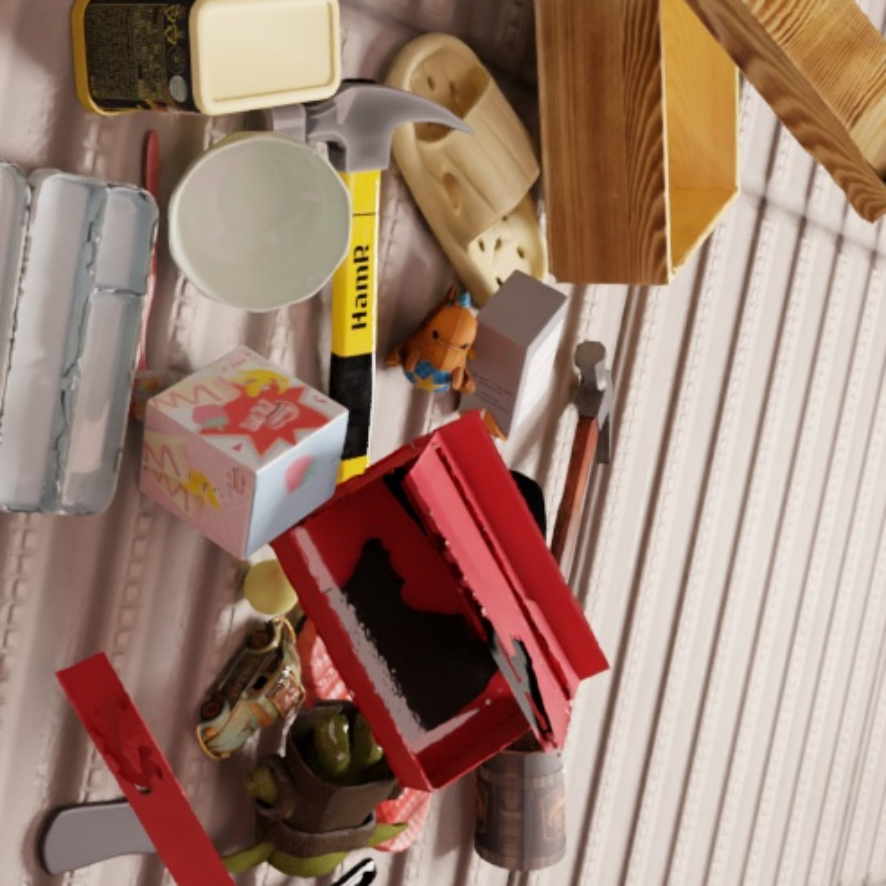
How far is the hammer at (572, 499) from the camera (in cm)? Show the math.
Edges: (588, 339), (579, 673)
Actual size parallel to the image plane ≈ 27.9 cm
Size in the image = √((588 - 579)² + (673 - 339)²) = 334 px
Focal length ≈ 1650 px
Depth = focal length · actual size / size in the image = 1650 · 27.9 / 334 = 137.8 cm
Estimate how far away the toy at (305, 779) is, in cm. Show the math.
Edges: (245, 789), (400, 789)
Actual size parallel to the image plane ≈ 11.2 cm
Size in the image = 400 - 245 = 155 px
Depth = focal length · actual size / size in the image = 1650 · 11.2 / 155 = 119.2 cm
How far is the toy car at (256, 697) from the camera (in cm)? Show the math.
Edges: (296, 634), (206, 755)
Actual size parallel to the image plane ≈ 10.7 cm
Size in the image = √((296 - 206)² + (755 - 634)²) = 151 px
Depth = focal length · actual size / size in the image = 1650 · 10.7 / 151 = 116.9 cm
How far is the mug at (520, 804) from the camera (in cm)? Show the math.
Edges: (528, 737), (528, 872)
Actual size parallel to the image plane ≈ 11.9 cm
Size in the image = 872 - 737 = 135 px
Depth = focal length · actual size / size in the image = 1650 · 11.9 / 135 = 145.4 cm
